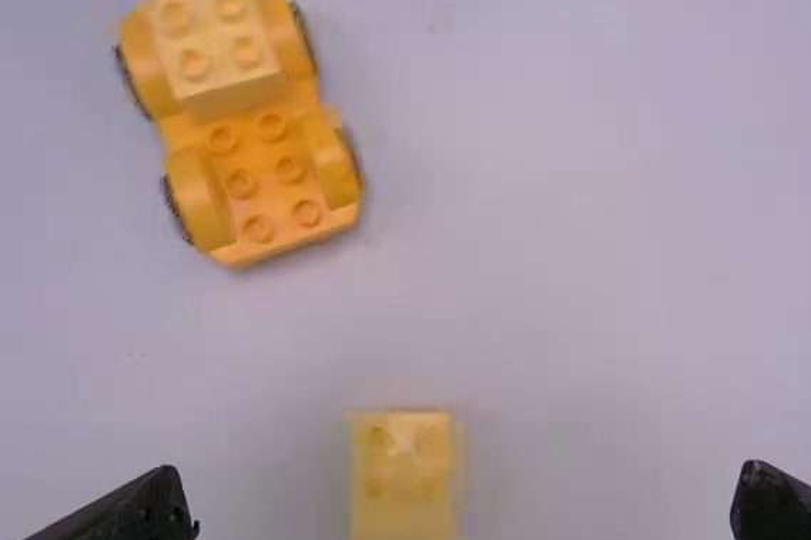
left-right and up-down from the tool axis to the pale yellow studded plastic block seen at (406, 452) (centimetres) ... left 2, down 5
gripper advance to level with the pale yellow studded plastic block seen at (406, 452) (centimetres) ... 7
